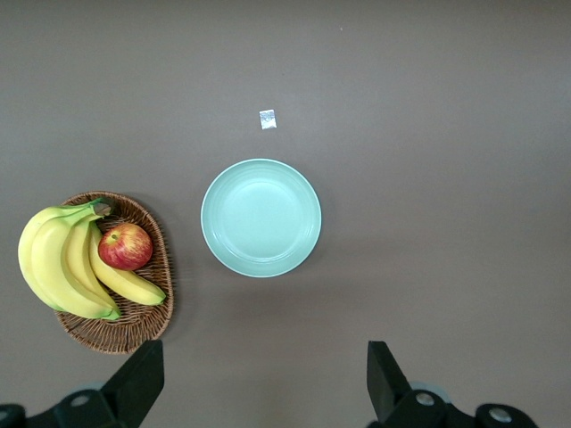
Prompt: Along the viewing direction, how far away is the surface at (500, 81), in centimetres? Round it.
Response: 57 centimetres

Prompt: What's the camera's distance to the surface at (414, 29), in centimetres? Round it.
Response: 56 centimetres

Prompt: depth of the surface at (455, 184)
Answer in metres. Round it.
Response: 0.59 metres

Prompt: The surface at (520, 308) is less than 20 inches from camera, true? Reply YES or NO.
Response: NO

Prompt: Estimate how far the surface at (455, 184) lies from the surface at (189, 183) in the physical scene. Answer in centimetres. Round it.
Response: 45 centimetres

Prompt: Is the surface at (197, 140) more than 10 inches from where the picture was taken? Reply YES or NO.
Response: YES

